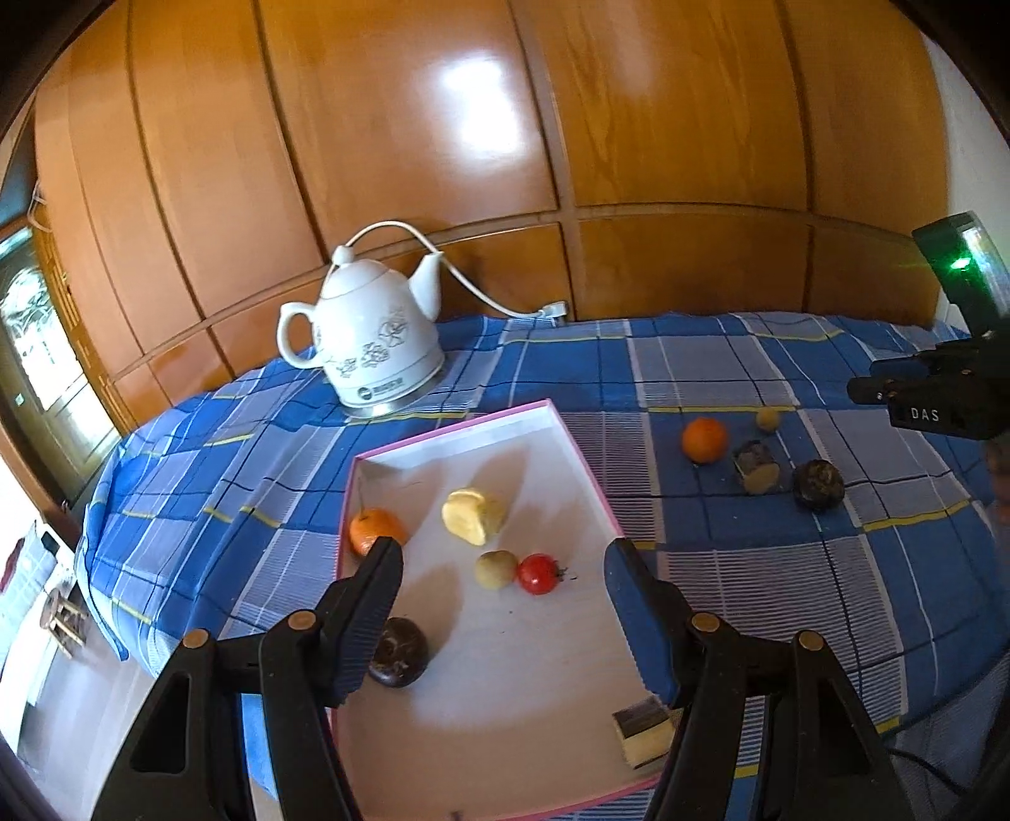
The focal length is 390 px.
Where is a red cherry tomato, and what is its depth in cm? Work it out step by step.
Position in the image: (538, 573)
Edge pixels: (523, 588), (554, 558)
Size in pixels = √((554 - 523)² + (588 - 558)²) = 43 px
Real size ≈ 2.6 cm
Distance = focal length × real size / size in pixels = 390 × 2.6 / 43 = 23.6 cm
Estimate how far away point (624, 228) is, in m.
0.460
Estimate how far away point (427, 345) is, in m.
0.449
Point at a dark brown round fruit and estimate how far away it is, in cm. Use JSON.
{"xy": [399, 651], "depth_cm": 19.5}
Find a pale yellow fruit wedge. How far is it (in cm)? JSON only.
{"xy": [471, 516], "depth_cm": 26.5}
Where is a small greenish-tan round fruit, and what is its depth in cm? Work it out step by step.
Position in the image: (494, 569)
Edge pixels: (474, 570), (516, 570)
Size in pixels = 516 - 474 = 42 px
Real size ≈ 2.6 cm
Distance = focal length × real size / size in pixels = 390 × 2.6 / 42 = 24.1 cm
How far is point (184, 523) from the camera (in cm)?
38.1
